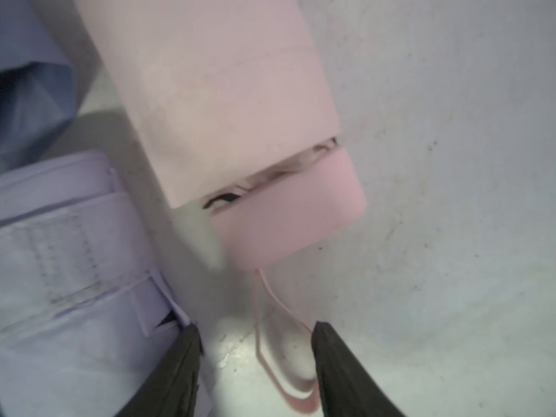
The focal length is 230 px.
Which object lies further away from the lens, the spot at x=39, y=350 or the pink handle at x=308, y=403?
Looks like the pink handle at x=308, y=403.

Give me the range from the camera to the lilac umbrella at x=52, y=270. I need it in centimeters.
About 7.0 centimeters.

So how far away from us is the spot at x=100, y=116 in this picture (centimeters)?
Roughly 10.1 centimeters.

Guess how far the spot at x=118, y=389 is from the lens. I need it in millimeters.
I'd say 76 millimeters.

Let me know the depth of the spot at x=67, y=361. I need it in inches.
Somewhere near 2.8 inches.

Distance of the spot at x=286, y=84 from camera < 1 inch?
No.

